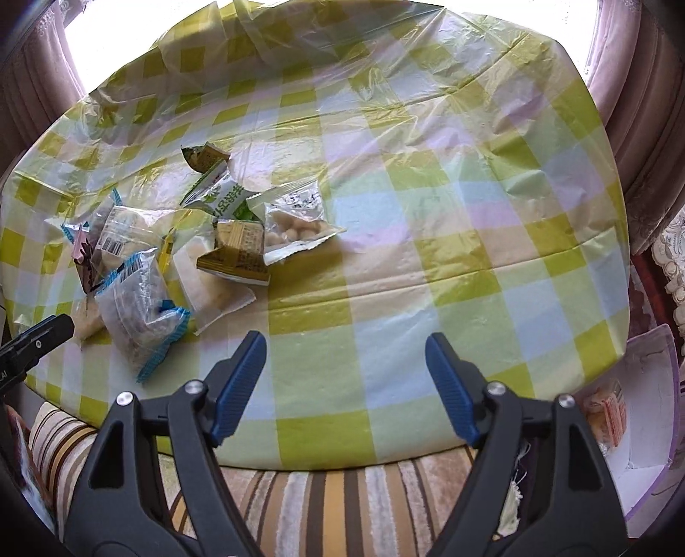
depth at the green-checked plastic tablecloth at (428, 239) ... 19.5 cm
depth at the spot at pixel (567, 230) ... 18.5 cm
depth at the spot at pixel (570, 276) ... 16.9 cm
